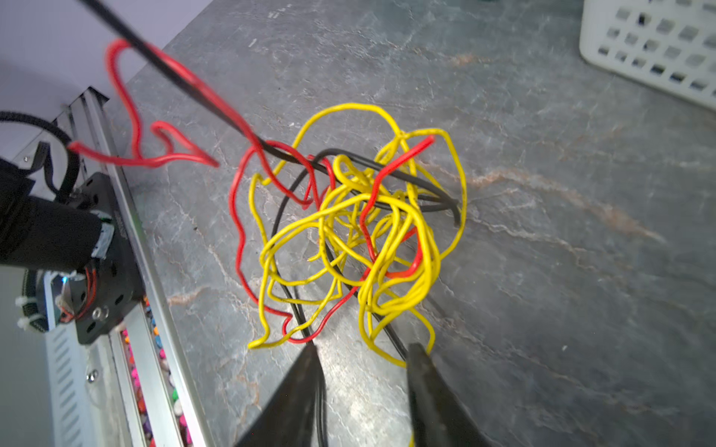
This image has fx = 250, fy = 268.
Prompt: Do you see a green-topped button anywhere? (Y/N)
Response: N

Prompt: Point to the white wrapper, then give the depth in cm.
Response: I can't find the white wrapper in this picture.

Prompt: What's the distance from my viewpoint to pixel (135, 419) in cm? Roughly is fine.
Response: ~21 centimeters

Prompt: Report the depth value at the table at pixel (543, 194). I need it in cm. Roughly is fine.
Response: ~17 centimeters

